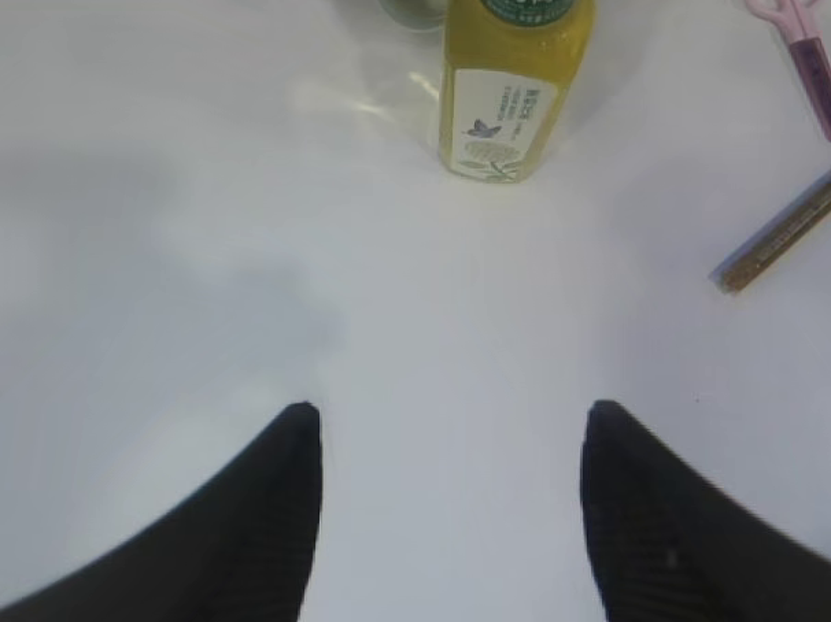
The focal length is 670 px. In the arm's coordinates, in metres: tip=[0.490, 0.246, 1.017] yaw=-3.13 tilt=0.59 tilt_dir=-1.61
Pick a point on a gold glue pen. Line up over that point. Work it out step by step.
Gold glue pen: pixel (820, 203)
Where the gripper would land: (427, 433)
Error right in the image ≈ 0.224 m
Error up in the image ≈ 0.131 m
Image right, in the arm's axes = (cos(yaw), sin(yaw)) = (cos(-3.13), sin(-3.13)) = (-1.000, -0.012)
Image up, in the arm's axes = (-sin(yaw), cos(yaw)) = (0.012, -1.000)
Move = error right * image right + error up * image up = 0.224 * (-1.000, -0.012) + 0.131 * (0.012, -1.000) = (-0.222, -0.134) m
Target = tip + move = (0.490, 0.246) + (-0.222, -0.134) = (0.268, 0.112) m
Length of the move = sqrt((-0.222)^2 + (-0.134)^2) = 0.259 m
Lined up already (within 0.02 m)? 0.259 >= 0.02, so no
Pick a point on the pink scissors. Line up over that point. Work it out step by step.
Pink scissors: pixel (793, 18)
Where the gripper would land: (427, 433)
Error right in the image ≈ 0.226 m
Error up in the image ≈ 0.256 m
Image right, in the arm's axes = (cos(yaw), sin(yaw)) = (cos(-3.13), sin(-3.13)) = (-1.000, -0.012)
Image up, in the arm's axes = (-sin(yaw), cos(yaw)) = (0.012, -1.000)
Move = error right * image right + error up * image up = 0.226 * (-1.000, -0.012) + 0.256 * (0.012, -1.000) = (-0.223, -0.259) m
Target = tip + move = (0.490, 0.246) + (-0.223, -0.259) = (0.267, -0.013) m
Length of the move = sqrt((-0.223)^2 + (-0.259)^2) = 0.342 m
Lined up already (within 0.02 m)? 0.342 >= 0.02, so no
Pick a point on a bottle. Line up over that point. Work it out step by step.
Bottle: pixel (519, 22)
Where the gripper would land: (427, 433)
Error right in the image ≈ 0.029 m
Error up in the image ≈ 0.150 m
Image right, in the arm's axes = (cos(yaw), sin(yaw)) = (cos(-3.13), sin(-3.13)) = (-1.000, -0.012)
Image up, in the arm's axes = (-sin(yaw), cos(yaw)) = (0.012, -1.000)
Move = error right * image right + error up * image up = 0.029 * (-1.000, -0.012) + 0.150 * (0.012, -1.000) = (-0.027, -0.150) m
Target = tip + move = (0.490, 0.246) + (-0.027, -0.150) = (0.463, 0.096) m
Length of the move = sqrt((-0.027)^2 + (-0.150)^2) = 0.152 m
Lined up already (within 0.02 m)? 0.152 >= 0.02, so no
